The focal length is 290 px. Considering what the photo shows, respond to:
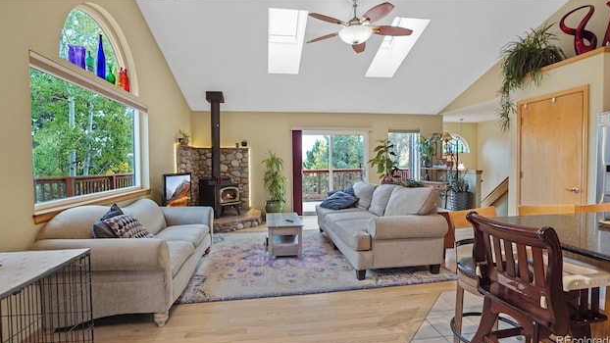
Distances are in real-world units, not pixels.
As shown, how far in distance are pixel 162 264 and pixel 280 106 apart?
4.69 m

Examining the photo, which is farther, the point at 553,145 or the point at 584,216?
the point at 553,145

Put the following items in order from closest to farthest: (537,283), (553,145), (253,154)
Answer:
1. (537,283)
2. (553,145)
3. (253,154)

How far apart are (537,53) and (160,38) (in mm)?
5213

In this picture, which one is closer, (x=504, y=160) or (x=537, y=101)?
(x=537, y=101)

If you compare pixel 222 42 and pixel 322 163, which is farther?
pixel 322 163

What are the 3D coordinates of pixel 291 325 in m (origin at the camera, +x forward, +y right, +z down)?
(2.24, -0.10, 1.17)

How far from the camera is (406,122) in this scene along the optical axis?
22.9 feet

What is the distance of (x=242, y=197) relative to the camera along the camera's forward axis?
6.38 metres

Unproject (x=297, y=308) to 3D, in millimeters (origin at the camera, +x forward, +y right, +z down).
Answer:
(2510, -63, 1167)

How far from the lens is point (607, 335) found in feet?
4.43

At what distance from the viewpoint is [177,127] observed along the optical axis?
17.7 ft

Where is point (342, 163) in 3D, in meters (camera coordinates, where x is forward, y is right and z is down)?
(6.94, 0.89, -0.19)

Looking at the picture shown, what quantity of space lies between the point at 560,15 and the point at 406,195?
355cm

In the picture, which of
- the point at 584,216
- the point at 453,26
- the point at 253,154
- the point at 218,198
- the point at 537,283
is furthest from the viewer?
the point at 253,154

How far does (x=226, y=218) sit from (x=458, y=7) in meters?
5.05

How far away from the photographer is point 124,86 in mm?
3657

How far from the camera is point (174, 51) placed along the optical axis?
186 inches

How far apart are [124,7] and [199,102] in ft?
8.15

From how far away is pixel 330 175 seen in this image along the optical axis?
6.92m

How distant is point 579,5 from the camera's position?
3.97m

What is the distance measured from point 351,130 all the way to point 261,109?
82.1 inches

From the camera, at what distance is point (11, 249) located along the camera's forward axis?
6.78 ft
